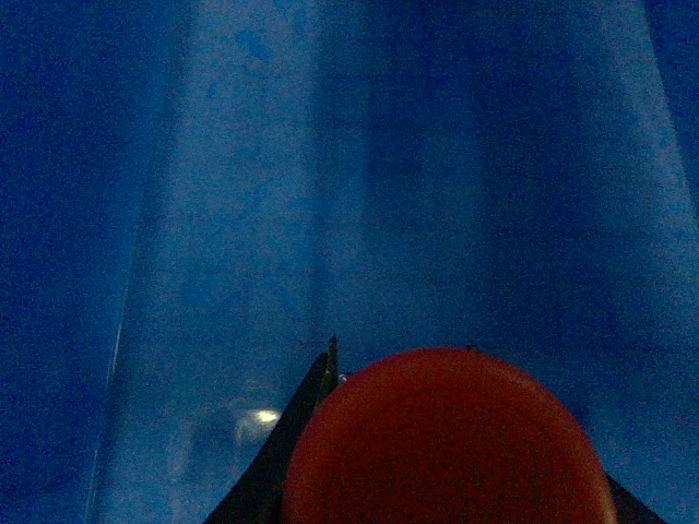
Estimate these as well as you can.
the depth at the spot at (x=351, y=226) in cm? Answer in a sentence.

The spot at (x=351, y=226) appears at a camera distance of 22.8 cm.

In terms of depth, which comes first from the camera: the spot at (x=256, y=238) or the spot at (x=326, y=395)? Answer in a sentence.

Between the spot at (x=256, y=238) and the spot at (x=326, y=395), the one that comes first in depth is the spot at (x=326, y=395).

For this image, determine the depth of the spot at (x=348, y=326). (in cm) Answer in a sentence.

The distance from the camera to the spot at (x=348, y=326) is 21.3 cm.

If I'm looking through this camera, how far away is the spot at (x=358, y=318) in cm? Answer in a sentence.

From the viewpoint of this photo, the spot at (x=358, y=318) is 21.4 cm away.

